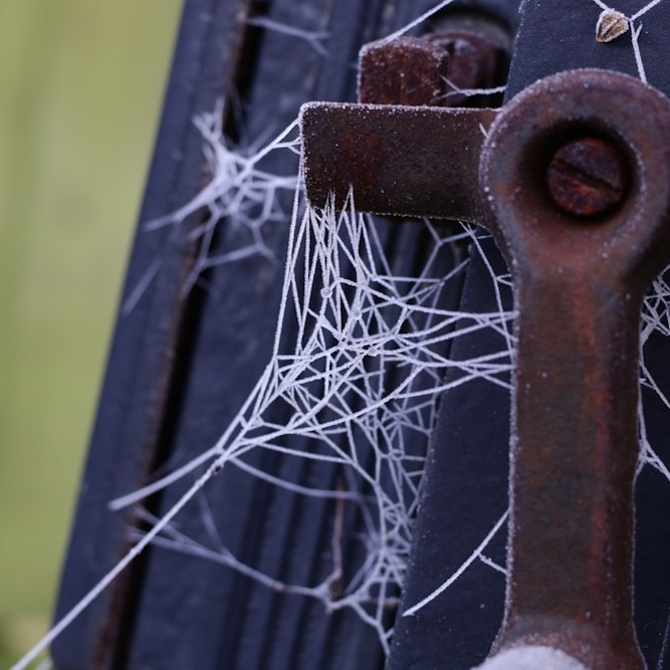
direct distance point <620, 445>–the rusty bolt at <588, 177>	1.3 inches
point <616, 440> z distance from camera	7.0 inches
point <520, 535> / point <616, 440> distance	0.7 inches
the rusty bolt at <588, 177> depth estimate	7.2 inches
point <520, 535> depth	7.2 inches
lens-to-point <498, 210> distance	7.3 inches
